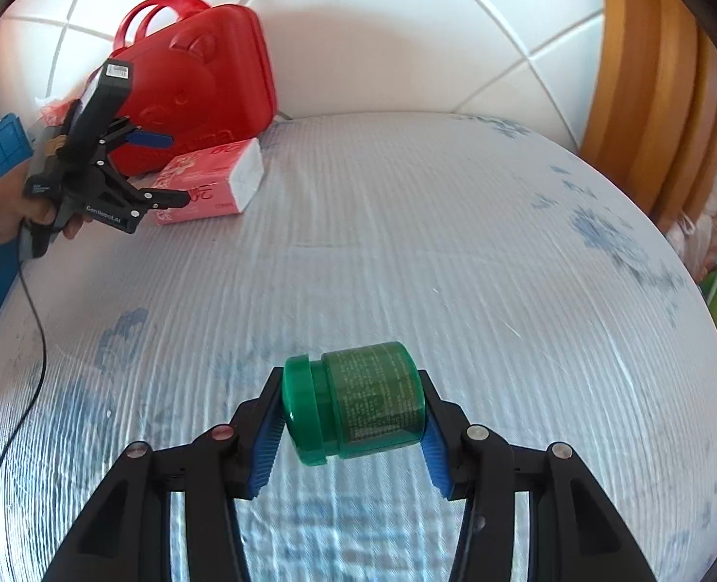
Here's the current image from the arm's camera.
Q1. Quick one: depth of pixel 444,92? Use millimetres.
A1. approximately 434 mm

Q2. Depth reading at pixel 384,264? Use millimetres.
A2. approximately 225 mm

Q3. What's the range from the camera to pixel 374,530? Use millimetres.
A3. approximately 115 mm

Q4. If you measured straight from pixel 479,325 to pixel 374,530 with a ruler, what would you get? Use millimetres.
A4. approximately 141 mm

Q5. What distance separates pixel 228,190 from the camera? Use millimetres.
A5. approximately 250 mm

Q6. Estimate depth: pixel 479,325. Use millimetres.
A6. approximately 186 mm

